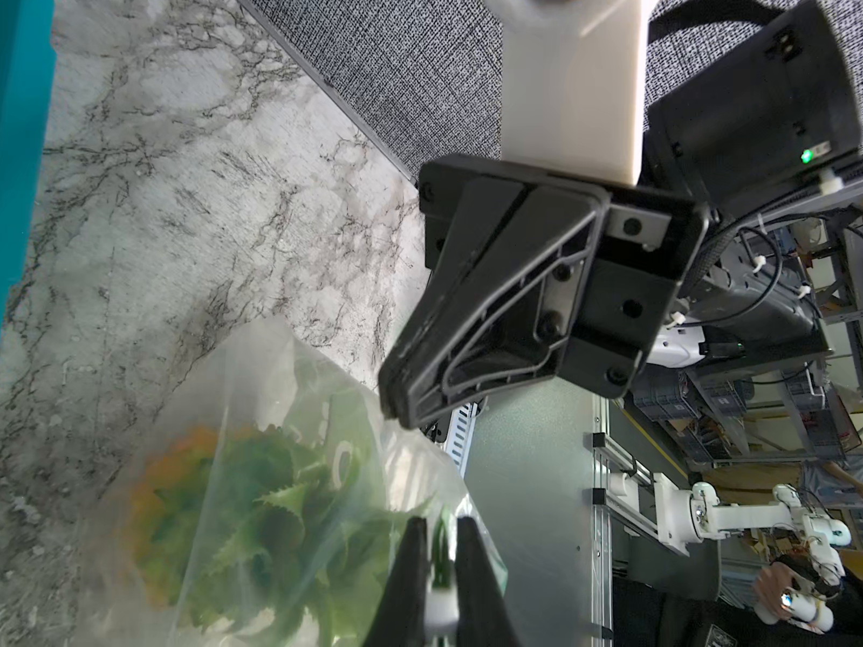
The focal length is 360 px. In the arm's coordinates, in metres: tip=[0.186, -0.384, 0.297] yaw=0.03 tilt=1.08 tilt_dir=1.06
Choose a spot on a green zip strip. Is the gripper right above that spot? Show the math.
Green zip strip: at (440, 541)
Spot straight below the gripper: (184, 505)
Gap right in the picture ≈ -0.004 m
Gap up in the picture ≈ -0.001 m
Picture right, in the arm's axes = (cos(yaw), sin(yaw)) = (cos(0.03), sin(0.03)) = (1.000, 0.030)
Picture up, in the arm's axes = (-sin(yaw), cos(yaw)) = (-0.030, 1.000)
Move = gap right × picture right + gap up × picture up = -0.004 × (1.000, 0.030) + (-0.001) × (-0.030, 1.000) = (-0.004, -0.001) m
Target = tip + move = (0.186, -0.384) + (-0.004, -0.001) = (0.182, -0.385) m
Length of the move = √((-0.004)² + (-0.001)²) = 0.004 m
Lined up (within 0.02 m)? 0.004 < 0.02, so yes
